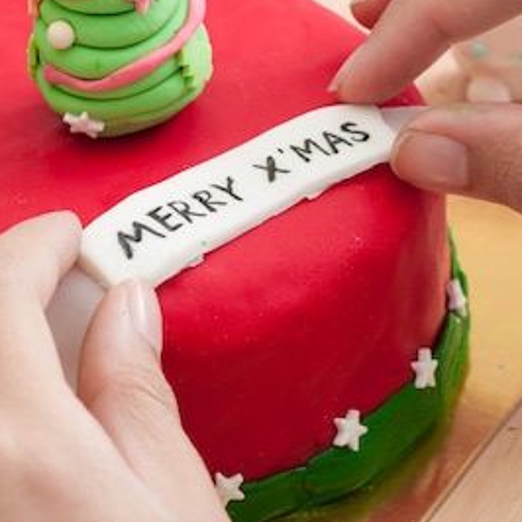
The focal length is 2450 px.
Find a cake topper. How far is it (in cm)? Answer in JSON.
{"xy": [114, 22], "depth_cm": 52.4}
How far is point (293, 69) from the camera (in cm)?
56.4
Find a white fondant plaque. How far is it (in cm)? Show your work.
Position in the image: (236, 191)
Opposite edges: (79, 265), (417, 108)
Apparent span = √((417 − 79)² + (265 − 108)²) = 373 px
True span ≈ 8.0 cm
Depth = focal length × true span ÷ apparent span = 2450 × 8.0 ÷ 373 = 52.5 cm
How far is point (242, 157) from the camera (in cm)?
53.4
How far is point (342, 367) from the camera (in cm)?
53.7
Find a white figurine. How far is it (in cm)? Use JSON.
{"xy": [519, 65], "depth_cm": 64.4}
